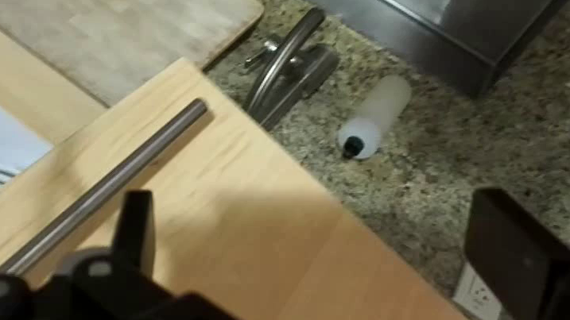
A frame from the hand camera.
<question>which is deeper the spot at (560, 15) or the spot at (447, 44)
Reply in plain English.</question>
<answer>Of the spot at (560, 15) and the spot at (447, 44), the more distant from the viewpoint is the spot at (447, 44).</answer>
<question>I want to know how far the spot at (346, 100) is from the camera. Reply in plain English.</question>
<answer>From where the picture was taken, the spot at (346, 100) is about 1067 millimeters away.</answer>
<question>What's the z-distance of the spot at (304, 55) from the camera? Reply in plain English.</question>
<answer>By my estimate, the spot at (304, 55) is 1030 millimeters from the camera.</answer>
